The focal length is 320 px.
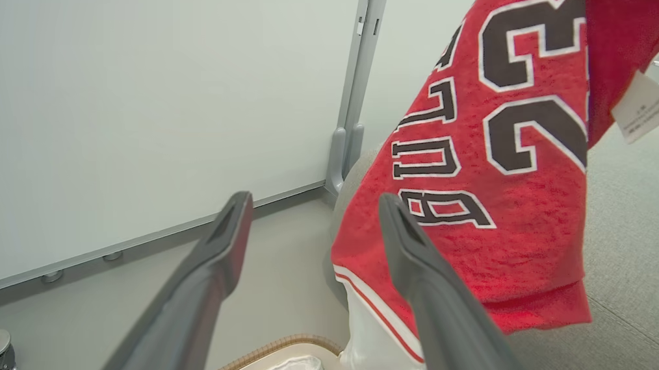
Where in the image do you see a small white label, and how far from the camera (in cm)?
(643, 108), 15.5 cm

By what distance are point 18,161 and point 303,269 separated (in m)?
0.549

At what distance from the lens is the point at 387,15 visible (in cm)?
74.3

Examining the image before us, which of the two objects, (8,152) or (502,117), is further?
(8,152)

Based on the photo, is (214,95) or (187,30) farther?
(214,95)

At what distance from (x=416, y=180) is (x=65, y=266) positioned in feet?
2.158

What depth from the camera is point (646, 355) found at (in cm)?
30.6

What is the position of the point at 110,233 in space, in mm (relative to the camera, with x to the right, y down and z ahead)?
(-420, 93, 569)

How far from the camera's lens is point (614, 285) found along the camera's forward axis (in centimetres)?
34.2

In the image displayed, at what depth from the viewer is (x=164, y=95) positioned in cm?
51.2

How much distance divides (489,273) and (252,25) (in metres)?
0.542

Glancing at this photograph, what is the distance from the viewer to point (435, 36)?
34.81 inches

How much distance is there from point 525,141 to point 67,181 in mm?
612

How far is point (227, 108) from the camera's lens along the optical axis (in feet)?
1.968

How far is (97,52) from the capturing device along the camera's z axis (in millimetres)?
422

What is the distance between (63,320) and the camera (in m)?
0.519

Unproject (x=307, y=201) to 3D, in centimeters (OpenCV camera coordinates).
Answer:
(-6.3, 4.8, 92.9)
